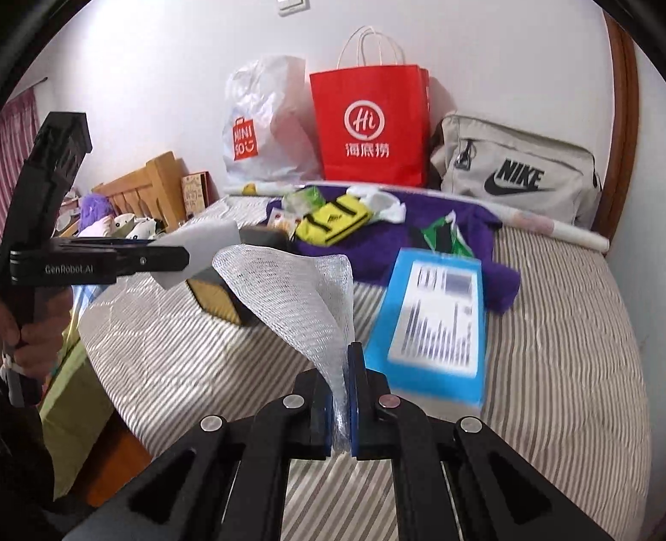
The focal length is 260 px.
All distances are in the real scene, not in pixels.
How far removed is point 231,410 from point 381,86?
550 mm

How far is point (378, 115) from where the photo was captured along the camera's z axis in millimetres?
447

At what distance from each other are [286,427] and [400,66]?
539mm

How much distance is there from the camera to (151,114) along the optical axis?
0.804m

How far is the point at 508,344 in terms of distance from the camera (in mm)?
220

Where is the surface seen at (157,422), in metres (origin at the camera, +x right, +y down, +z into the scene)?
(-0.180, 0.151, 0.189)

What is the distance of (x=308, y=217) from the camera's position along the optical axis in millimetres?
395

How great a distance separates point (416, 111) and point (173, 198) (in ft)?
3.158

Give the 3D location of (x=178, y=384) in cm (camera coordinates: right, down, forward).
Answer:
(-16.6, 11.9, 22.7)

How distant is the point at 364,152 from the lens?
20.05 inches

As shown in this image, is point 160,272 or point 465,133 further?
point 465,133

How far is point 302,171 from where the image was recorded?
580mm

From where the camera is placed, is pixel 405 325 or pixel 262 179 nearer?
pixel 405 325

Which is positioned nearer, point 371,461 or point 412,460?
point 412,460

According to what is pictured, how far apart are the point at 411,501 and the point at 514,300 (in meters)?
0.304

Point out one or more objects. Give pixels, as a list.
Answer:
- white foam net sleeve (292, 290)

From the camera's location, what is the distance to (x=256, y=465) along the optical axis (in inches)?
1.90

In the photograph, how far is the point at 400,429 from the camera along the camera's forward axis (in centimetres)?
6.2
